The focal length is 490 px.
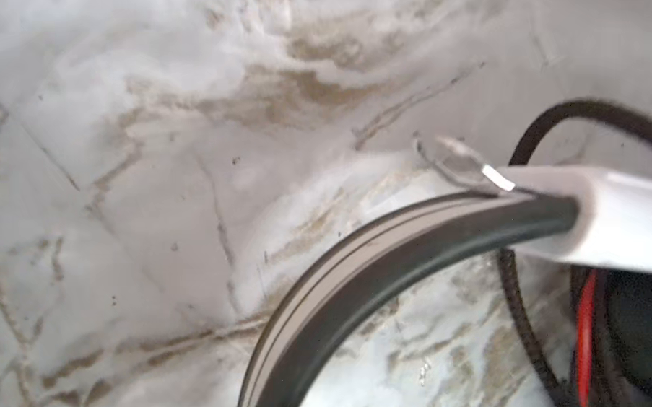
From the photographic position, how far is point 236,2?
0.14m

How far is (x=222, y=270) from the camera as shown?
13.7 centimetres

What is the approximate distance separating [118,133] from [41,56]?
0.089 feet

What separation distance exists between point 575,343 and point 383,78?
10.7 cm

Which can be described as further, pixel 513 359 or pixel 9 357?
pixel 513 359

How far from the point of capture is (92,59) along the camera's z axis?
0.427 ft

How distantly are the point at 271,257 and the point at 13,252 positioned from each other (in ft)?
0.23

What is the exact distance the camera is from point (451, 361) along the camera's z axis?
6.19 inches

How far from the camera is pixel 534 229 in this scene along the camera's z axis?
0.09m

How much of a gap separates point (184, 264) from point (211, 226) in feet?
0.04

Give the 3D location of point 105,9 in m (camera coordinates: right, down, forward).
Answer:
(-0.061, -0.050, 0.132)

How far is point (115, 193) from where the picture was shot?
0.425 ft

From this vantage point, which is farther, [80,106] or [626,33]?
[626,33]

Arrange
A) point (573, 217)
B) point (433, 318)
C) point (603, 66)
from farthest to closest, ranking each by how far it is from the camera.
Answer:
point (603, 66) > point (433, 318) > point (573, 217)

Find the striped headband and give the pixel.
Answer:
[280,318]

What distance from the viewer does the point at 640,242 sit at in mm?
95

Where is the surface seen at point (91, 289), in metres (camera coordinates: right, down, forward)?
(-0.064, 0.022, 0.126)

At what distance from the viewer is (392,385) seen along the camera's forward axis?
0.15 metres
